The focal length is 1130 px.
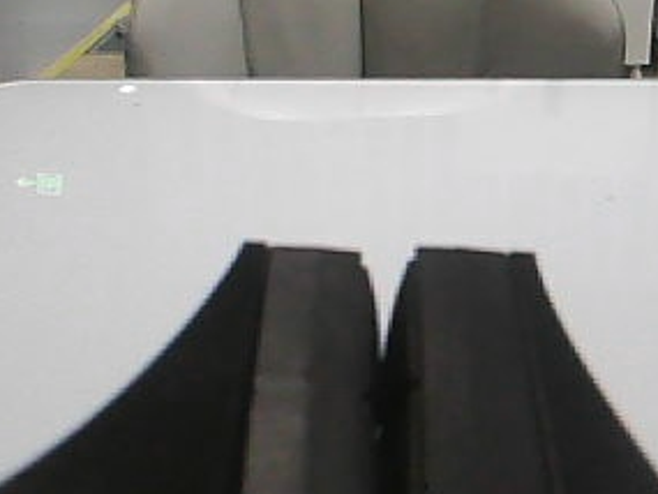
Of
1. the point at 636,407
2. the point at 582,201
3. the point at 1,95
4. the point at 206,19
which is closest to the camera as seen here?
the point at 636,407

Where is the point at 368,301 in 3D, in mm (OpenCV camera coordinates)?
(4, 5, 107)

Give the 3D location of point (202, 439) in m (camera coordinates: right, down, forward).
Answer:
(-0.009, 0.013, 0.084)

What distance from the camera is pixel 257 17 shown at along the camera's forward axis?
1.104 meters

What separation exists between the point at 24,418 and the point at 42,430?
0.041 feet

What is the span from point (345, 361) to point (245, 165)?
0.653 meters

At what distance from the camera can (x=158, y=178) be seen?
72.9 cm

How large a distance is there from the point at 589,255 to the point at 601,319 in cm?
7.0

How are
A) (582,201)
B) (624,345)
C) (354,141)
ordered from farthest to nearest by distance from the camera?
(354,141), (582,201), (624,345)

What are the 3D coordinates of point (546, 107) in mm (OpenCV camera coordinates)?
(161, -102, 827)

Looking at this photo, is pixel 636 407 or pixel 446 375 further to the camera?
pixel 636 407

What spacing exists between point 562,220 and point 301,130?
0.230 m

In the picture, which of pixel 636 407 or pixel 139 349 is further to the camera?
pixel 139 349

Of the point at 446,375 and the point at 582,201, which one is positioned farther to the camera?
the point at 582,201

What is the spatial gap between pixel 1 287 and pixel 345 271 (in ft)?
1.707

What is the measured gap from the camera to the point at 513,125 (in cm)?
79.4

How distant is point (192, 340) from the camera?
98 mm

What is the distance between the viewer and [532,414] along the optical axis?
3.55 inches

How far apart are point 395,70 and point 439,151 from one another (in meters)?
0.406

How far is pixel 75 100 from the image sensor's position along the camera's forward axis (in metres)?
0.881

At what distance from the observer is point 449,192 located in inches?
27.27

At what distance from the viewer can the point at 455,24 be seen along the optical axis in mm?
1114

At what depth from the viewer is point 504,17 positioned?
1092 mm
